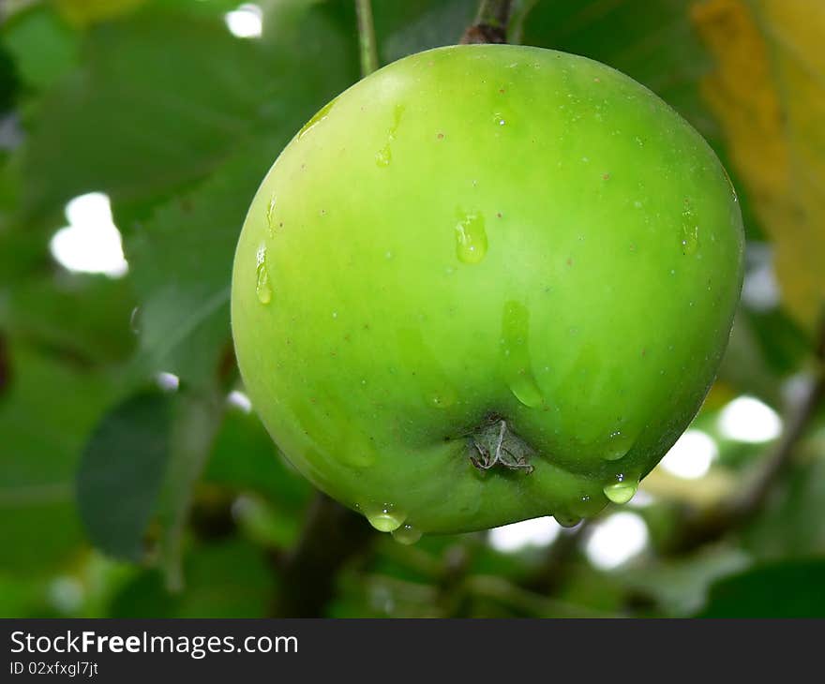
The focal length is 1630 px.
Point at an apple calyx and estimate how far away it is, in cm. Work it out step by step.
Pixel: (499, 447)
Edge pixels: (471, 433), (532, 467)
Apparent size = √((532 - 471)² + (467 - 433)²) = 70 px
Real size ≈ 1.0 cm
Depth = focal length · real size / apparent size = 1630 · 1.0 / 70 = 23.3 cm
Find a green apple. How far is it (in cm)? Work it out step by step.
Pixel: (487, 289)
Edge pixels: (262, 416), (715, 157)
Apparent size = √((715 - 262)² + (416 - 157)²) = 522 px
Real size ≈ 7.4 cm
Depth = focal length · real size / apparent size = 1630 · 7.4 / 522 = 23.1 cm
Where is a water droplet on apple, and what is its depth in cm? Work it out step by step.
Pixel: (518, 354)
Edge pixels: (510, 301), (526, 406)
Apparent size = √((526 - 510)² + (406 - 301)²) = 106 px
Real size ≈ 1.5 cm
Depth = focal length · real size / apparent size = 1630 · 1.5 / 106 = 23.1 cm
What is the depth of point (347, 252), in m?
0.23
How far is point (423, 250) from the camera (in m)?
0.22
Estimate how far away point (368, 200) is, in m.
0.23
